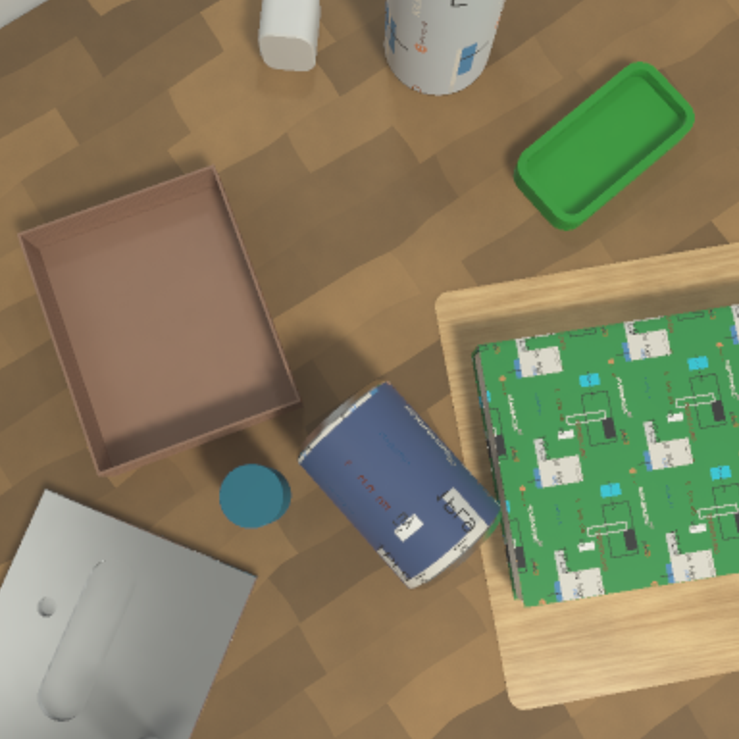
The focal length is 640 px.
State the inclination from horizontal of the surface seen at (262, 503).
approximately 0 degrees

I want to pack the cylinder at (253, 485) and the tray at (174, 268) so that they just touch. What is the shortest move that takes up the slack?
approximately 3 centimetres

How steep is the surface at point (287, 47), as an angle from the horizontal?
approximately 89 degrees

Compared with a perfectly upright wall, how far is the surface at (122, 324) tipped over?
approximately 90 degrees

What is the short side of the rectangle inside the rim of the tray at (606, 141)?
approximately 5 centimetres

